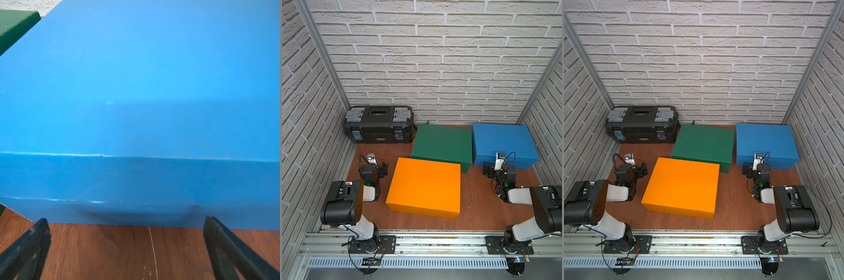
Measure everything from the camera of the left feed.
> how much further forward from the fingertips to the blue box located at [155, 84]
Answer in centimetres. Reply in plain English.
The forward offset of the blue box located at [155, 84] from the gripper's fingertips along the gripper's axis is 2.5 cm.
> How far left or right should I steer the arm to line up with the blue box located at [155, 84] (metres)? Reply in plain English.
The lateral shift required before the jaws line up with the blue box located at [155, 84] is 0.013 m to the right.
